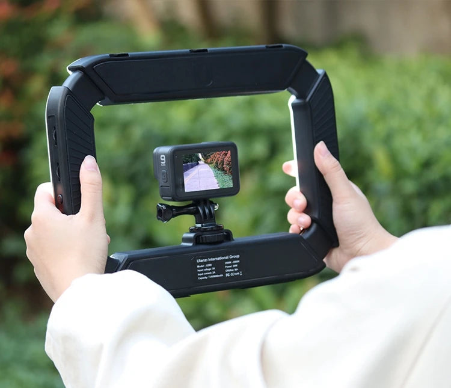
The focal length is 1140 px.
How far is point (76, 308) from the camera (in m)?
0.86
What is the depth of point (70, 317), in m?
0.86
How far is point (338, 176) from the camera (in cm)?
113.0
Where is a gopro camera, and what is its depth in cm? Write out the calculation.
Pixel: (196, 171)
Endpoints: (154, 172), (239, 169)
Size in pixels = sqrt((239 - 154)^2 + (172 - 169)^2) = 85 px
Real size ≈ 7.9 cm
Depth = focal length * real size / size in pixels = 1140 * 7.9 / 85 = 106.0 cm
